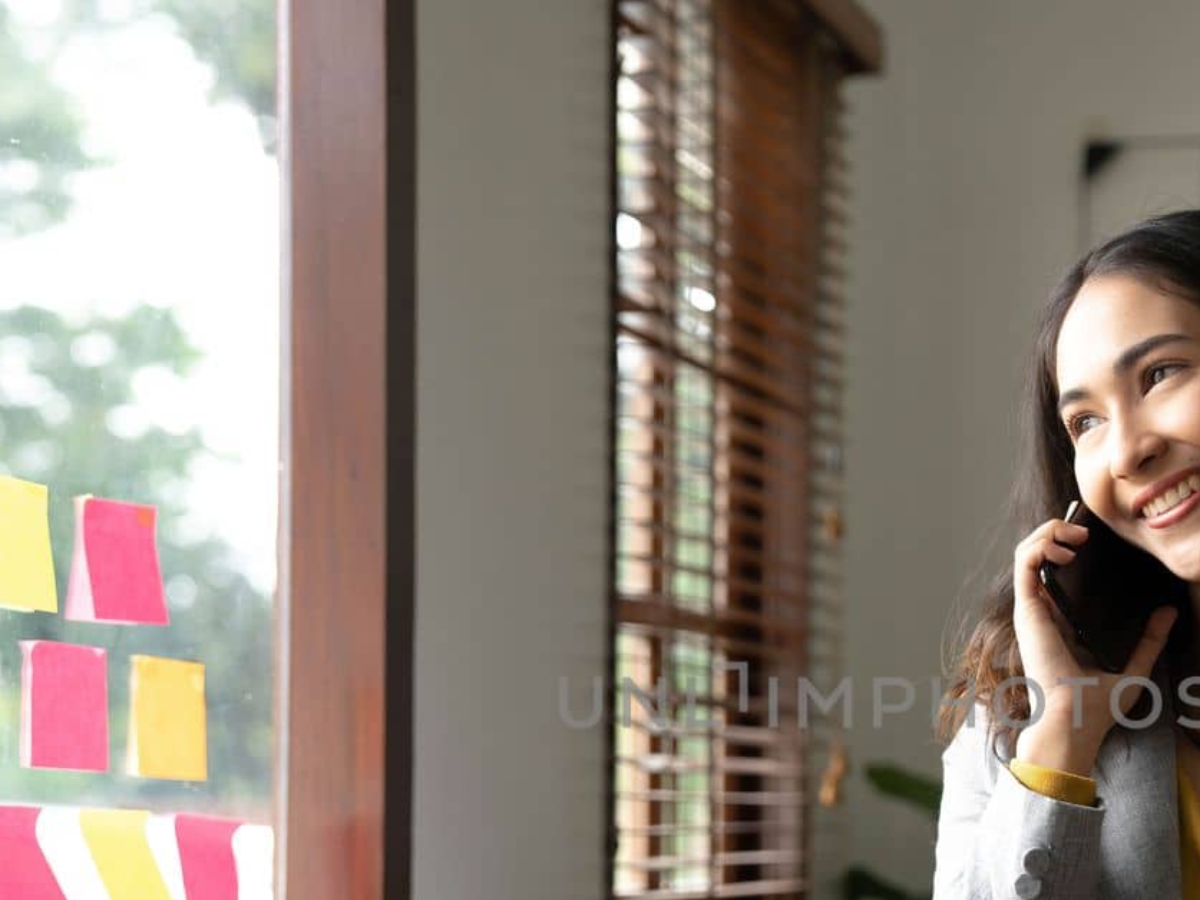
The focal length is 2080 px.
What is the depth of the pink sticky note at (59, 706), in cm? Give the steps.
Edges: (64, 642), (64, 771)
Real size ≈ 10.0 cm
Size in the image = 771 - 642 = 129 px
Depth = focal length × real size / size in the image = 2080 × 10.0 / 129 = 161.2 cm
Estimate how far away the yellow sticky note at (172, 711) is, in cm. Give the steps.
Edges: (167, 658), (167, 780)
Real size ≈ 10.3 cm
Size in the image = 780 - 658 = 122 px
Depth = focal length × real size / size in the image = 2080 × 10.3 / 122 = 175.6 cm
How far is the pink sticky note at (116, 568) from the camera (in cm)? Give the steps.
Edges: (116, 500), (117, 625)
Real size ≈ 10.2 cm
Size in the image = √((117 - 116)² + (625 - 500)²) = 125 px
Depth = focal length × real size / size in the image = 2080 × 10.2 / 125 = 169.7 cm
